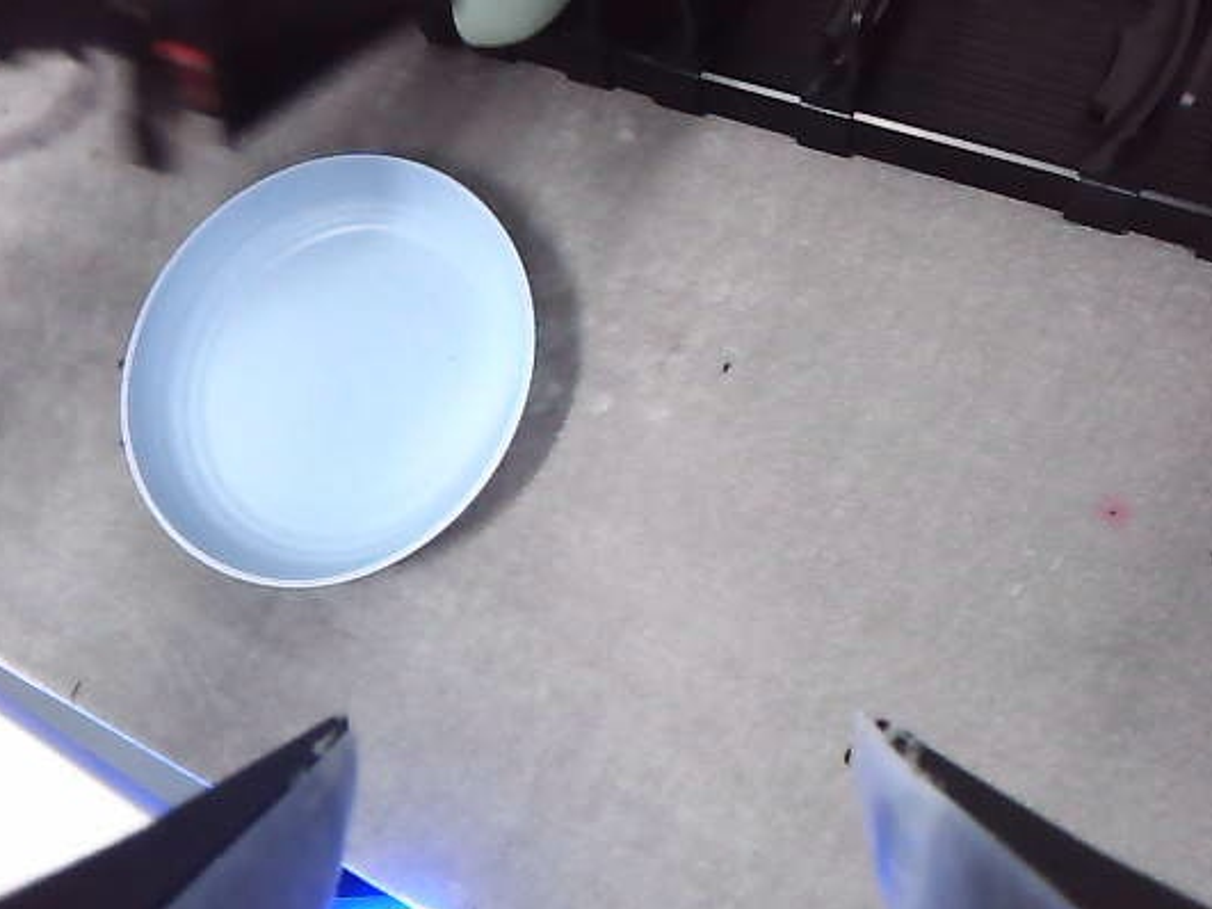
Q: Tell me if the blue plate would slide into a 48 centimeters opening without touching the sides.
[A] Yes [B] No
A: [A] Yes
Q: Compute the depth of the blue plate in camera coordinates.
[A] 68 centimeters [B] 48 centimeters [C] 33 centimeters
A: [B] 48 centimeters
